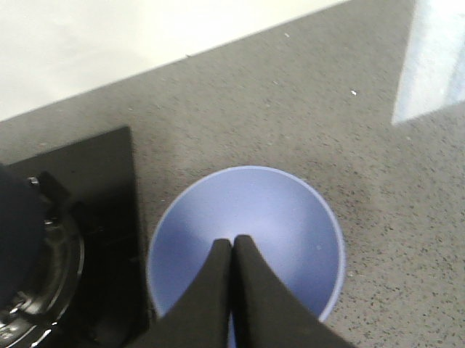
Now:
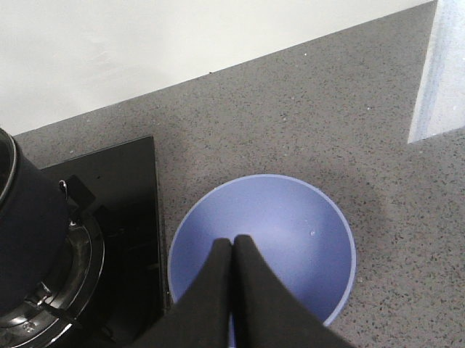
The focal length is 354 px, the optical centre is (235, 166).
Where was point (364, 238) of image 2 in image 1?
[353, 231]
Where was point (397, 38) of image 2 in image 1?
[382, 16]
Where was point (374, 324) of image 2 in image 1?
[366, 320]
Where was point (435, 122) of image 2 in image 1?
[422, 106]
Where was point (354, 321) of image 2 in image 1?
[346, 317]
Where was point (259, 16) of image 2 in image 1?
out of view
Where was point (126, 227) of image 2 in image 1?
[105, 225]
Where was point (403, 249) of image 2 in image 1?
[393, 240]
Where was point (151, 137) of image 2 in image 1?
[128, 127]
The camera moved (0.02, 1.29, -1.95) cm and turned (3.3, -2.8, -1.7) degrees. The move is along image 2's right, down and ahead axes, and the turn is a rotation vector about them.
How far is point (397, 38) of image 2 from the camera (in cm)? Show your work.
Same point in image 1: (382, 16)
Lens distortion: small
Without the rotation = (382, 16) rotated by (-3.3, 2.8, 1.7) degrees = (403, 41)
Disparity in x = 403 - 397 = 6 px, too small to triangulate
Estimated depth ≈ 51.7 cm
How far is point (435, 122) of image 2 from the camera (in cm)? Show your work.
Same point in image 1: (422, 106)
Lens distortion: small
Without the rotation = (422, 106) rotated by (-3.3, 2.8, 1.7) degrees = (445, 131)
Disparity in x = 445 - 435 = 10 px
Pixels from centre = 445 - 235 = 210 px
Depth = (focal length · move right - pixels from centre · move ahead) / disparity = (354 · 0.02 - 210 · (-1.95)) / 10 = (7.08 - (-409.5)) / 10 = 416.58 / 10 = 41.7 cm
